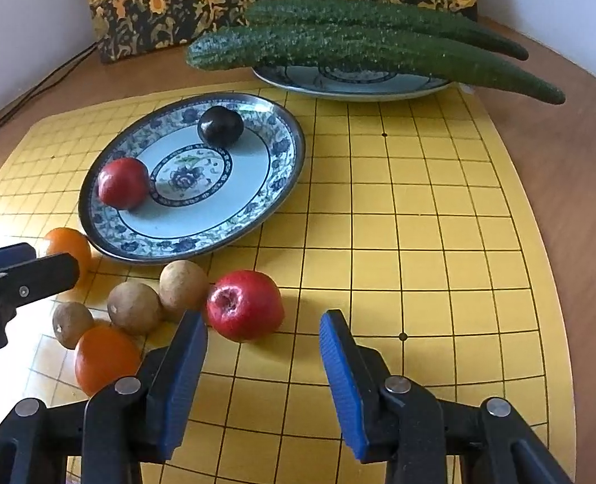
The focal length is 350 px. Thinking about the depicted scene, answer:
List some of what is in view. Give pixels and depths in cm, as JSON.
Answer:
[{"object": "red apple", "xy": [245, 303], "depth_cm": 13.0}, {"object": "dark plum", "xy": [220, 125], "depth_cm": 20.4}, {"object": "blue-patterned plate", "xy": [265, 201], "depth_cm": 18.4}]

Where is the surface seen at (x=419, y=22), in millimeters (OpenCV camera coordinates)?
(108, -184, 240)

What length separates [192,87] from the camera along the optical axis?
0.938 feet

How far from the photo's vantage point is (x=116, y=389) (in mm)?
72

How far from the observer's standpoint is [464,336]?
0.141 metres

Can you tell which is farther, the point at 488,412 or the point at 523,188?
the point at 523,188

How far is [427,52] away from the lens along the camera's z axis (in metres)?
0.190

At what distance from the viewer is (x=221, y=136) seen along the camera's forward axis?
20.8 cm

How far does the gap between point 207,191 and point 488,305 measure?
0.165 metres

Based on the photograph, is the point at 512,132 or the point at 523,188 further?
the point at 512,132

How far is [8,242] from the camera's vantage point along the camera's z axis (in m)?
0.201

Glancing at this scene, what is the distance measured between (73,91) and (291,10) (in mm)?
292

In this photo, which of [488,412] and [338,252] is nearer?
[488,412]

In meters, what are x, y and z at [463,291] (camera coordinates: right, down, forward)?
(0.080, 0.024, 0.153)

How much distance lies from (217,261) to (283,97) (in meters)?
0.152

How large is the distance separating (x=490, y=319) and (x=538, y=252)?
5.4 cm

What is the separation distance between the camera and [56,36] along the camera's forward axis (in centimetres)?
37.1

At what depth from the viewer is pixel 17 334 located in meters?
0.156
